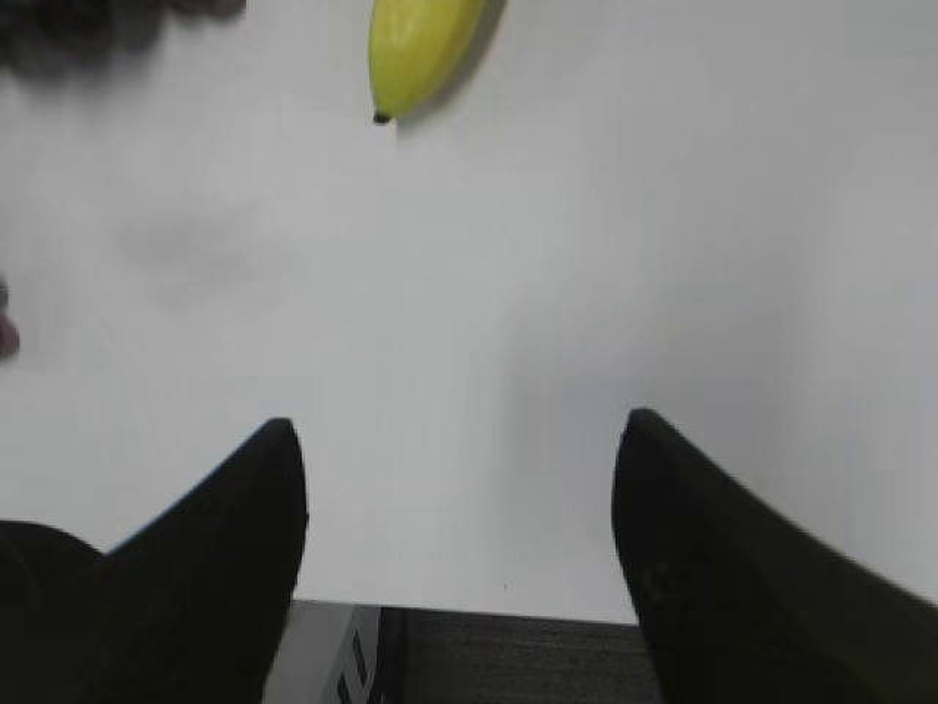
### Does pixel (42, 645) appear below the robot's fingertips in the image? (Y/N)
Y

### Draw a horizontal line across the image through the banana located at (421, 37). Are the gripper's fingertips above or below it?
below

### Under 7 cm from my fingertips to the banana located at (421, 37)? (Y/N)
N

